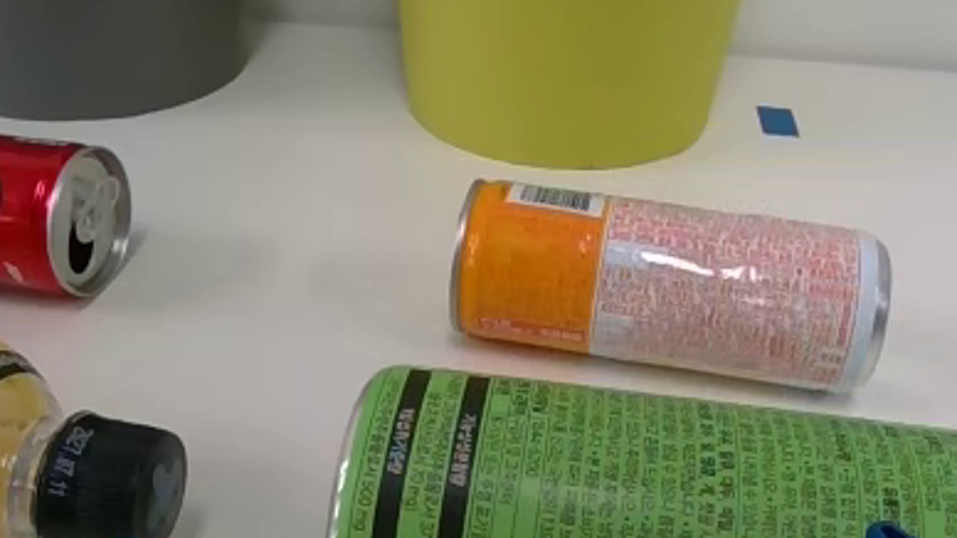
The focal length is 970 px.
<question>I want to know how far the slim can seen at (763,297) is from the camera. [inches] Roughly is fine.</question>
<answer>11 in.</answer>
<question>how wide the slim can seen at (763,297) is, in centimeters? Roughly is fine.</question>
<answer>5 cm.</answer>
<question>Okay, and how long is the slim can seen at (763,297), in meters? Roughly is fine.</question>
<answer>0.13 m.</answer>
